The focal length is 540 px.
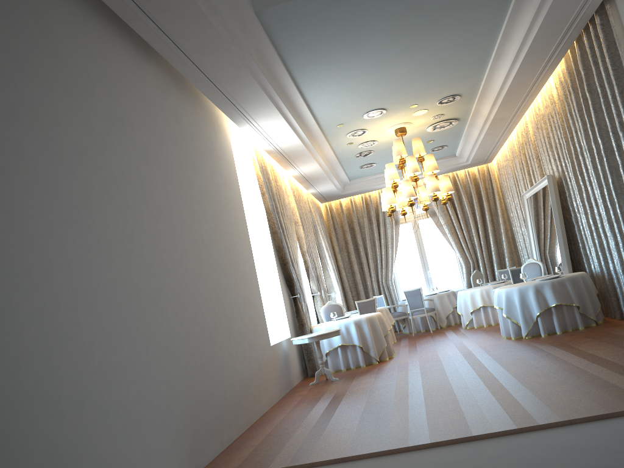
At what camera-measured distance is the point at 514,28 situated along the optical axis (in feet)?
23.8

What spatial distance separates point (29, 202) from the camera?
335 centimetres

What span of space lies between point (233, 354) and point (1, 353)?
3623 mm

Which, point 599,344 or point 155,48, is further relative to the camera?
point 599,344

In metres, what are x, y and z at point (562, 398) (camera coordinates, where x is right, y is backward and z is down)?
(2.16, -4.67, 1.42)

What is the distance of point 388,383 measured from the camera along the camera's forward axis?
283 inches

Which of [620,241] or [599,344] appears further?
[620,241]

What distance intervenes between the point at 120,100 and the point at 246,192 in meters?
4.81

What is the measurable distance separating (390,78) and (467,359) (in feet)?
14.2

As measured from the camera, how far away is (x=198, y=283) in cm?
577

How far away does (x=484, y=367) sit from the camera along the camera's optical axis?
22.7 feet

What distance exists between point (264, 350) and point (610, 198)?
542 cm

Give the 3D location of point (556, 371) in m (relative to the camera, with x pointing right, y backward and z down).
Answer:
(2.61, -5.77, 1.47)

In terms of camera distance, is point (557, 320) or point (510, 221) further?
point (510, 221)

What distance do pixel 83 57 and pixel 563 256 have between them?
8.32 meters

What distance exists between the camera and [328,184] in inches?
534

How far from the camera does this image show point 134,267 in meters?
4.48

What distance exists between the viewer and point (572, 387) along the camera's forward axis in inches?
196

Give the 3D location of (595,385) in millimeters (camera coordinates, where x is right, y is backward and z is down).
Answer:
(2550, -4857, 1361)

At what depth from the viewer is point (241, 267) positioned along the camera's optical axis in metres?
7.39

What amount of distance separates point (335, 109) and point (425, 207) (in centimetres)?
322

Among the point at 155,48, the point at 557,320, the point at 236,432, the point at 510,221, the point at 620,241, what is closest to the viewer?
the point at 155,48

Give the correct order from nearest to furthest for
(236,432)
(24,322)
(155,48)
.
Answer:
(24,322)
(155,48)
(236,432)
